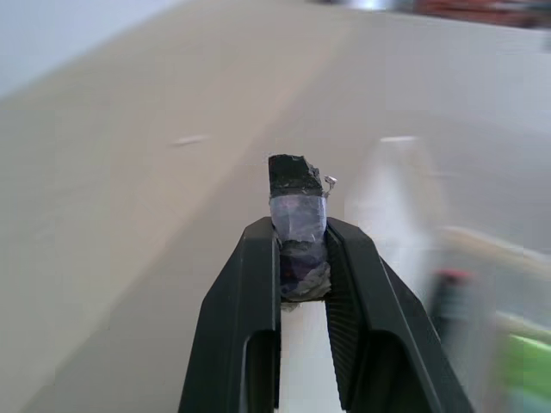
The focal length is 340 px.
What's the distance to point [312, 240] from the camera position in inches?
roughly 3.2 in

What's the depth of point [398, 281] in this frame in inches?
roughly 2.7 in

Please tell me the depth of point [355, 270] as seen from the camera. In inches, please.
roughly 2.7 in

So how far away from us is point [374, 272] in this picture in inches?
roughly 2.7 in

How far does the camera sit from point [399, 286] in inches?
roughly 2.7 in

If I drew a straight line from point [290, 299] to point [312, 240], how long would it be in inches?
roughly 0.6 in

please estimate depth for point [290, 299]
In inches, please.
roughly 3.1 in

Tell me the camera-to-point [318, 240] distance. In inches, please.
roughly 3.3 in

